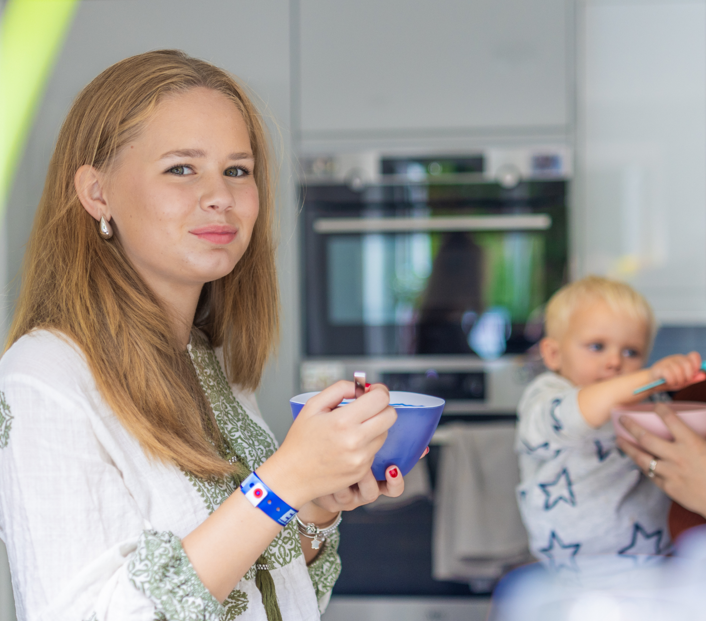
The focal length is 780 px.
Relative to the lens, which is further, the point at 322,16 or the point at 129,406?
the point at 322,16

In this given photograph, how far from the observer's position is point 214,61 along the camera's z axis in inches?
84.2

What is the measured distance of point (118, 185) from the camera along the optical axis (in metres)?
0.87

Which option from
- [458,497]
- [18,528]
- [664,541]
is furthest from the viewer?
[458,497]

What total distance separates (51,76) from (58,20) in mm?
155

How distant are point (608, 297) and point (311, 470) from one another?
107 centimetres

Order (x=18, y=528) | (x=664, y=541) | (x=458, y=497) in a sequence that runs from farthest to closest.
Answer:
(x=458, y=497) > (x=664, y=541) > (x=18, y=528)

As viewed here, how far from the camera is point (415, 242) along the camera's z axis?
2.09 meters

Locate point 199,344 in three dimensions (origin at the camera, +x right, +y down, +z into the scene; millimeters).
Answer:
(-203, 45, 1030)

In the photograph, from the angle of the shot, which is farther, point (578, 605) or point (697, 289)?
point (697, 289)

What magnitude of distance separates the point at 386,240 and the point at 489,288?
1.00 feet

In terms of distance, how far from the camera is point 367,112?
6.90ft

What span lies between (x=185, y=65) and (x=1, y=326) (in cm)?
66

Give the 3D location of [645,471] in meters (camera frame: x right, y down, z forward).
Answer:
(0.47, 0.26, 1.25)

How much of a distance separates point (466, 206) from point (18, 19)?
1334mm

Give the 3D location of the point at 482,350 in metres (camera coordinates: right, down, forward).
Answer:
(0.35, 0.11, 2.09)

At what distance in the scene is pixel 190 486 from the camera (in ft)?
2.66

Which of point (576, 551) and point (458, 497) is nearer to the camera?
point (576, 551)

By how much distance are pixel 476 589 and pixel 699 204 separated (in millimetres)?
1249

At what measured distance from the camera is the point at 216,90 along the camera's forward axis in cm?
90

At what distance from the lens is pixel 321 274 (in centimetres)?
212

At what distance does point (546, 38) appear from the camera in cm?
205

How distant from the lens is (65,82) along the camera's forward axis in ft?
7.05
